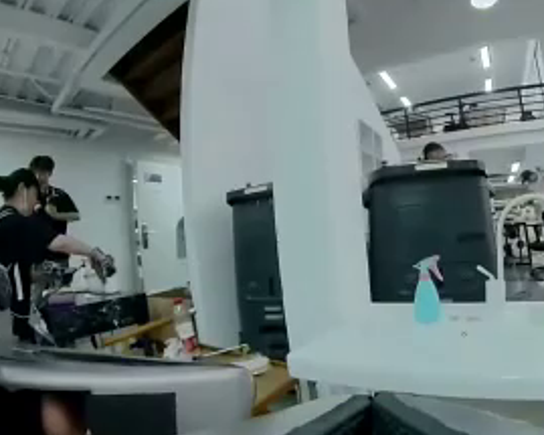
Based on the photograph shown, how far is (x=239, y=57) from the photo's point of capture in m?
1.946

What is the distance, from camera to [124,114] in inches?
143.61

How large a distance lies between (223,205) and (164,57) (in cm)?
169.3

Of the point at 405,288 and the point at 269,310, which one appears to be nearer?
the point at 405,288

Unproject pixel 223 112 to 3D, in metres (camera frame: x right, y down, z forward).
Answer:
(-0.300, -0.613, 1.839)

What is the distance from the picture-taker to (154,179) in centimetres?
448.2

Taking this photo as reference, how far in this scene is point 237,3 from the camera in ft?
6.414

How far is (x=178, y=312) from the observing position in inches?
43.23

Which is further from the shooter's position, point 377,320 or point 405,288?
point 405,288

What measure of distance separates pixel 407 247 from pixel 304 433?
1196 mm

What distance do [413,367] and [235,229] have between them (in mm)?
1221

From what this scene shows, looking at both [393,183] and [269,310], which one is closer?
[393,183]

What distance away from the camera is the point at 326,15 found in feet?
3.222

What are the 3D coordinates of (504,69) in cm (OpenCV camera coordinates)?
(431.6, -311.8, 457.8)

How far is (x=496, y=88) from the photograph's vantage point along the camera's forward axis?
4.829 metres

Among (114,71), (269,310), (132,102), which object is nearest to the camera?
(269,310)

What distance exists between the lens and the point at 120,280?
4040 millimetres

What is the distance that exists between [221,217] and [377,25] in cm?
561.1

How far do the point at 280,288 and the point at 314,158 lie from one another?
71.9cm

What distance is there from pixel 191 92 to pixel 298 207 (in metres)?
1.149

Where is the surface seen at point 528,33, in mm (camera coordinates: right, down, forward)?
(4339, -3613, 3853)

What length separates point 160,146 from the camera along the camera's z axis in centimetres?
460.2

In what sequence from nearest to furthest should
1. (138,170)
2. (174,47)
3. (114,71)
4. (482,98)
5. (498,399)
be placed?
(498,399), (174,47), (114,71), (138,170), (482,98)
